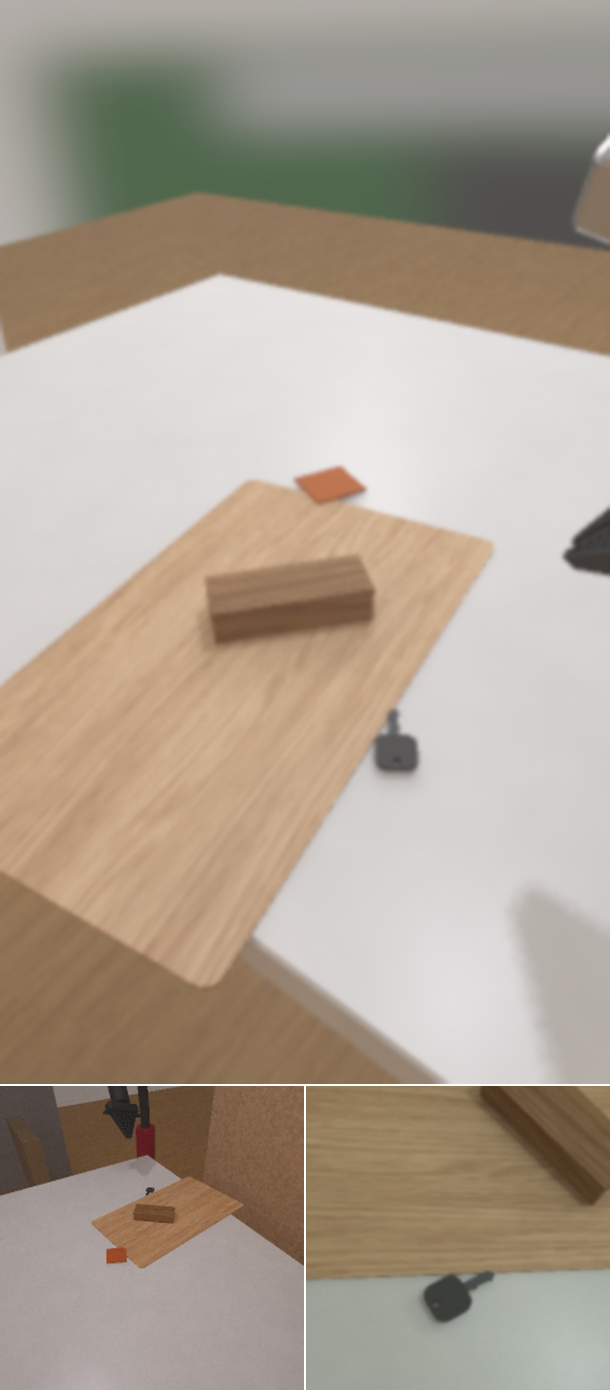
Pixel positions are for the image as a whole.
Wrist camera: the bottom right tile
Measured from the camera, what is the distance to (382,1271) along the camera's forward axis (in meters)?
0.305

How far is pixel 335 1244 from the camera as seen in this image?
309 millimetres

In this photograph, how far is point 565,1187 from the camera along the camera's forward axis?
0.335m

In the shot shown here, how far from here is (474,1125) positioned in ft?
1.136

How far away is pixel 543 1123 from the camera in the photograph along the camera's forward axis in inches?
12.61

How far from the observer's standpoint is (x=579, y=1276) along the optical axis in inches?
12.44

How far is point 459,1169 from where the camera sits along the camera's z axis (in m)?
0.334
